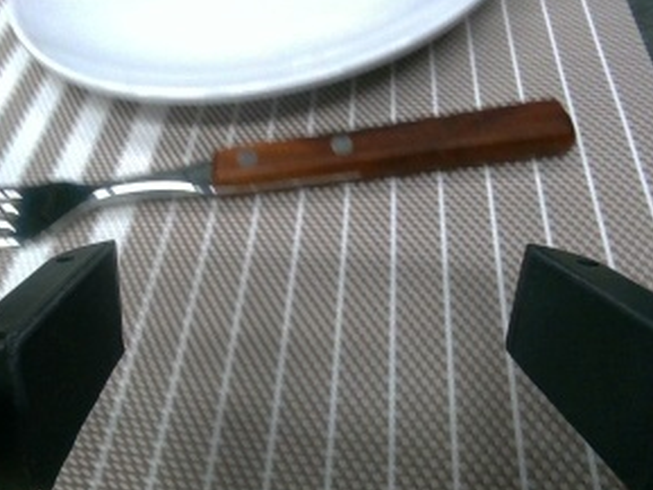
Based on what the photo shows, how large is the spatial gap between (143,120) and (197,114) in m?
0.019

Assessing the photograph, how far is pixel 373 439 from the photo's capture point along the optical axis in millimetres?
107

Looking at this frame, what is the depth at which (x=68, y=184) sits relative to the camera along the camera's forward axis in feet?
0.475

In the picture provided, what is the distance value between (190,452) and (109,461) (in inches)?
0.75

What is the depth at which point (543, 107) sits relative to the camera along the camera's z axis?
14.1 centimetres

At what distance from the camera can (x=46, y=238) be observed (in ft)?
0.455

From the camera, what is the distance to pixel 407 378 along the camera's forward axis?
0.113m

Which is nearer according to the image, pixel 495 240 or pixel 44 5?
pixel 495 240

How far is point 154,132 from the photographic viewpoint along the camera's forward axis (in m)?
0.159

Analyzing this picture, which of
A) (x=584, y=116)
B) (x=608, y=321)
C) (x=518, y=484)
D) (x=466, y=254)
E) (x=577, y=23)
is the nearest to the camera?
(x=608, y=321)

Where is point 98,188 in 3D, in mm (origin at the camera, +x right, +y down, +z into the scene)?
(-70, -17, 144)

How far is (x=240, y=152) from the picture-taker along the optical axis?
138 millimetres

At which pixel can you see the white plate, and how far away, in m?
(240, 21), 0.183 m

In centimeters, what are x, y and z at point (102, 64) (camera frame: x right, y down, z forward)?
(-7.7, -6.2, 16.0)

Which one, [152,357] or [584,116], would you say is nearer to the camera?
[152,357]

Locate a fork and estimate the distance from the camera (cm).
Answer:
[218, 175], 13.6 cm

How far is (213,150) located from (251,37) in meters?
0.052

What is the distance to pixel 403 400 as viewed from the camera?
111mm
